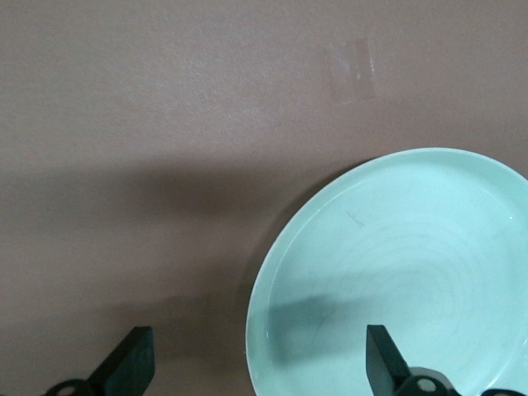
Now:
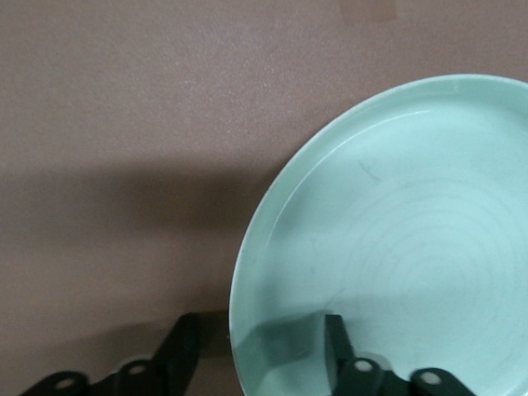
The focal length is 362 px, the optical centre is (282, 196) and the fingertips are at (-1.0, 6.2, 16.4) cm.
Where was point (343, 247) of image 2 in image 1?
[333, 277]
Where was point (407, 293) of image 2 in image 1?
[385, 312]
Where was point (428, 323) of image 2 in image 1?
[403, 336]
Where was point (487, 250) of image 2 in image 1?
[450, 277]
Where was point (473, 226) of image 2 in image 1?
[439, 259]
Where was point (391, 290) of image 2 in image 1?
[372, 310]
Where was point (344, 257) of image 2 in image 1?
[334, 286]
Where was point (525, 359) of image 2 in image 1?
[482, 363]
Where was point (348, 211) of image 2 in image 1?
[338, 250]
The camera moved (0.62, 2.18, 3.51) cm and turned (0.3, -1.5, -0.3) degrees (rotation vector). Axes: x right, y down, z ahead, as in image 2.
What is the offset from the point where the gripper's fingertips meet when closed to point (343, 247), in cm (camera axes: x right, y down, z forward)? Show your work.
Same point in image 1: (333, 277)
Lens distortion: small
With the camera's turn undone = (333, 277) rotated by (-0.3, 1.5, 0.3) degrees = (342, 280)
Disparity in y = 280 - 247 = 33 px
Pixels from centre = 280 - 196 = 84 px
Depth = (focal length × move down - pixels from centre × move ahead) / disparity = (362 × 2.18 - 84 × 3.51) / 33 = (789.16 - 294.84) / 33 = 494.32 / 33 = 15.0 cm
Right of the camera = (x - centre x) × depth / focal length = (343 - 282) × 15.0 / 362 = 2.5 cm
Down from the camera = (y - centre y) × depth / focal length = (247 - 196) × 15.0 / 362 = 2.1 cm
From the fingertips = (right, down, depth) - fingertips = (2.5, 2.1, 15.0) - (-1.0, 6.2, 16.4) = (3.5, -4.1, -1.4) cm
If I closed now, would that point be between the fingertips? no
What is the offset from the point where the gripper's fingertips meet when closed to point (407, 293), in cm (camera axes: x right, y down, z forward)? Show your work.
Same point in image 1: (385, 312)
Lens distortion: small
With the camera's turn undone = (385, 312) rotated by (-0.3, 1.5, 0.3) degrees = (395, 316)
Disparity in y = 316 - 293 = 23 px
Pixels from centre = 316 - 196 = 120 px
Depth = (focal length × move down - pixels from centre × move ahead) / disparity = (362 × 2.18 - 120 × 3.51) / 23 = (789.16 - 421.2) / 23 = 367.96 / 23 = 16.0 cm
Right of the camera = (x - centre x) × depth / focal length = (407 - 282) × 16.0 / 362 = 5.5 cm
Down from the camera = (y - centre y) × depth / focal length = (293 - 196) × 16.0 / 362 = 4.3 cm
From the fingertips = (right, down, depth) - fingertips = (5.5, 4.3, 16.0) - (-1.0, 6.2, 16.4) = (6.5, -1.9, -0.4) cm
If I closed now, would that point be between the fingertips? no
